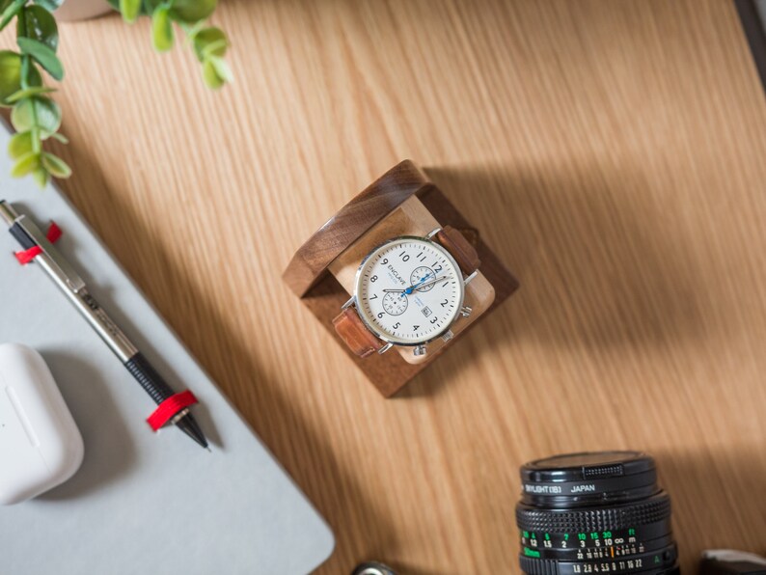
the lens focus ring seen at (x=593, y=516) span:
2.3 in
the wooden watch stand_width:
3.0 in
est. distance the camera lens seen at (x=595, y=515) to the wristwatch seen at (x=408, y=293):
4.5 in
